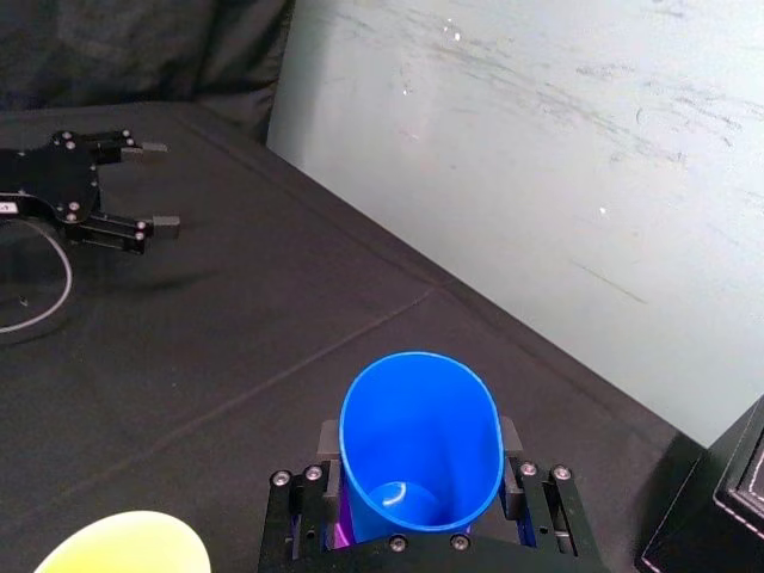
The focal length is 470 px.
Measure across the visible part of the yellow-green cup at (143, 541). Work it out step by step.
Physical size ≈ 5.1 cm
Edges: (63, 541), (202, 541)
Size in pixels = 202 - 63 = 139 px
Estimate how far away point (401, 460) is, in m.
0.203
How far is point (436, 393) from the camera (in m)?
0.183
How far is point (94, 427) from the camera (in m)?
0.305
